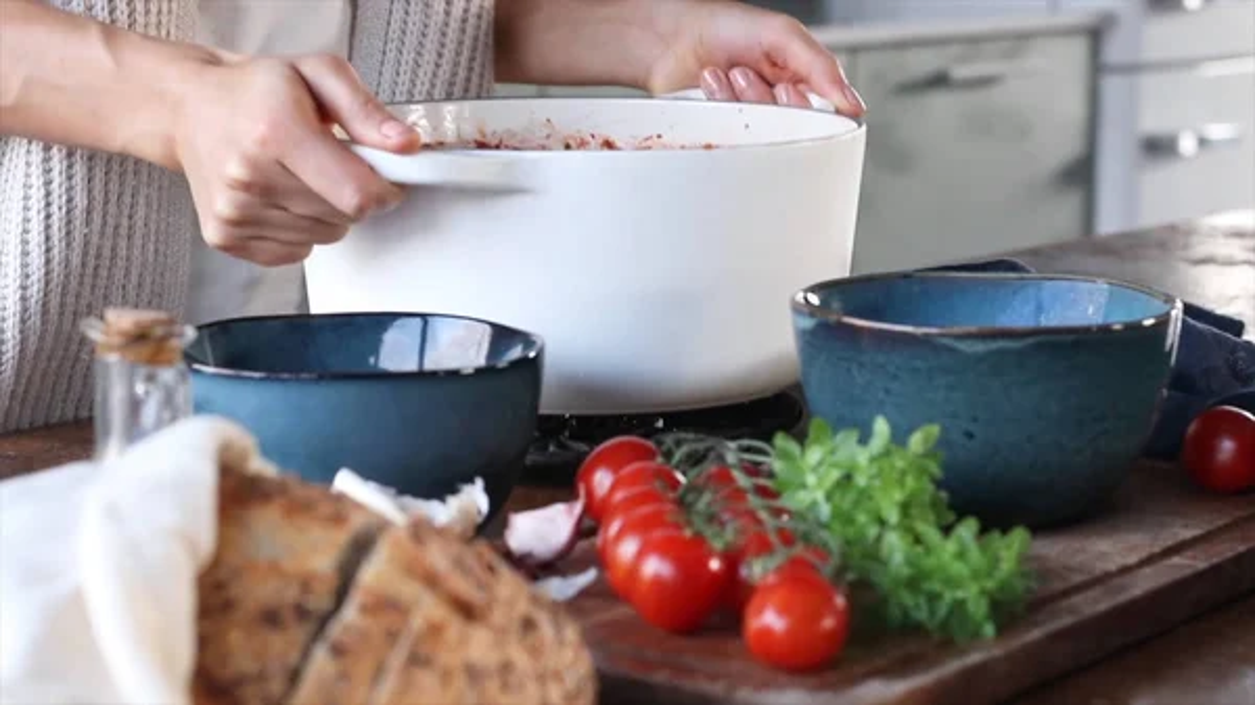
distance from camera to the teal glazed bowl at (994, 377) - 118.2cm
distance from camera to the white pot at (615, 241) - 128.6cm
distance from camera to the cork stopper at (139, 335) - 101.9cm
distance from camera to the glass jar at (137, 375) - 103.6cm
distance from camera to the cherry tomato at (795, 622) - 103.9cm
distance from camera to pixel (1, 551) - 97.6cm
